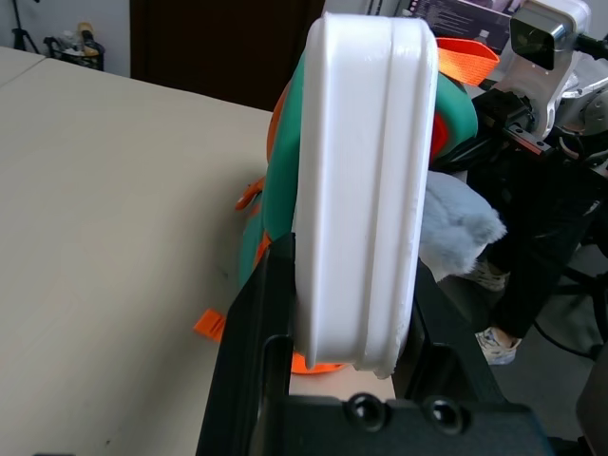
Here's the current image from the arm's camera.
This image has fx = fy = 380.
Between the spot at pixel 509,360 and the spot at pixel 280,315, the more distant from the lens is the spot at pixel 509,360.
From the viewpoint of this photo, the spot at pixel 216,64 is 168 cm away.
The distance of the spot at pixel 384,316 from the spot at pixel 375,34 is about 6 cm.
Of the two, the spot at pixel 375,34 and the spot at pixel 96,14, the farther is the spot at pixel 96,14.
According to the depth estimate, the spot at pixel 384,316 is 9 cm from the camera.
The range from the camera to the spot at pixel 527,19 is 27 cm.
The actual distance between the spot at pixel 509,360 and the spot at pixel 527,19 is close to 138 cm.
